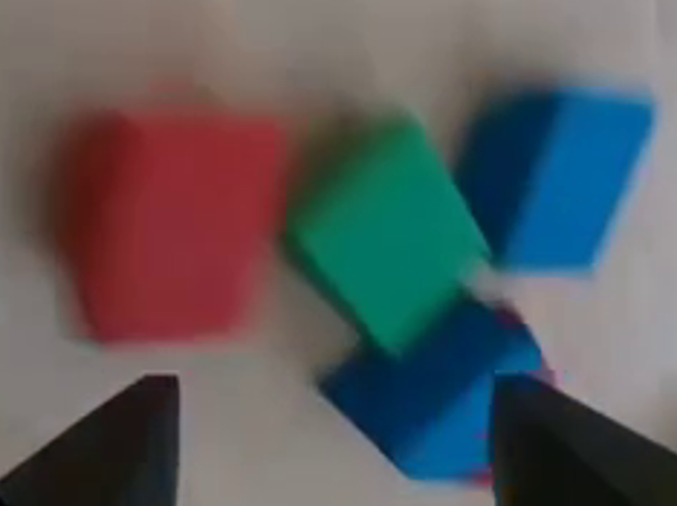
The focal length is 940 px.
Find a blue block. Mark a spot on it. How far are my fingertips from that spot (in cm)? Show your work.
Where the fingertips would meet: pixel (334, 410), depth ≈ 10.9 cm
Blue block: pixel (409, 400), depth ≈ 19.2 cm
Ahead = object depth - fingertip depth = 19.2 - 10.9 = 8.3 cm
Right of the fingertips ≈ 2.4 cm
Down from the fingertips ≈ 1.2 cm
Total distance = √(ahead² + right² + down²) = √(8.3² + 2.4² + 1.2²) = 8.7 cm
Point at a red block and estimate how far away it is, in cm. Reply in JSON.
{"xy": [172, 180], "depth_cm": 14.6}
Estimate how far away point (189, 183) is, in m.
0.148
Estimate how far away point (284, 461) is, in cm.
21.6
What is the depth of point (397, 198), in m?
0.171
